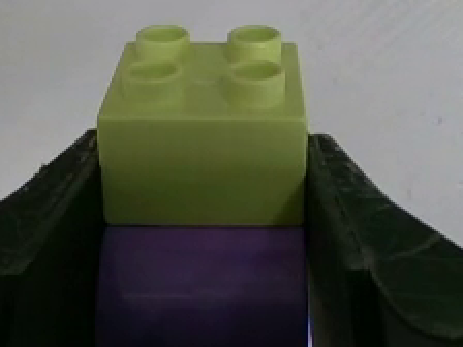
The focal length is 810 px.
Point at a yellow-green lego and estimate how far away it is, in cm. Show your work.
Location: (201, 120)
Edges: (98, 125), (304, 125)
Apparent size = 304 - 98 = 206 px
Real size ≈ 3.1 cm
Depth = focal length · real size / apparent size = 810 · 3.1 / 206 = 12.2 cm
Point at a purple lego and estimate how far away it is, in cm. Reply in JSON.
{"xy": [201, 323], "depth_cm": 12.0}
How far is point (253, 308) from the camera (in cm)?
12.0
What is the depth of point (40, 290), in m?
0.09
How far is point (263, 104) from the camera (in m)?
0.12
